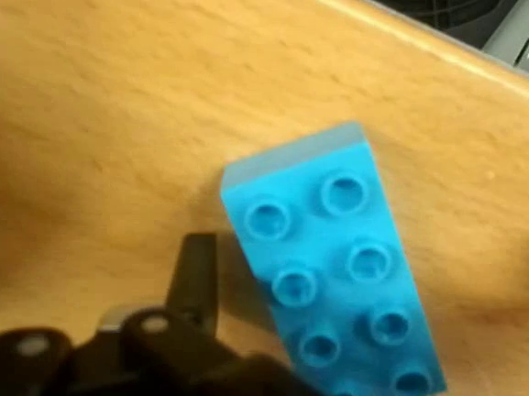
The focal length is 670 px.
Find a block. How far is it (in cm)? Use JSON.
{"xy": [305, 205], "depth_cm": 15.4}
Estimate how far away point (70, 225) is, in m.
0.176
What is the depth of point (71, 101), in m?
0.164
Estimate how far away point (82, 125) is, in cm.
16.6
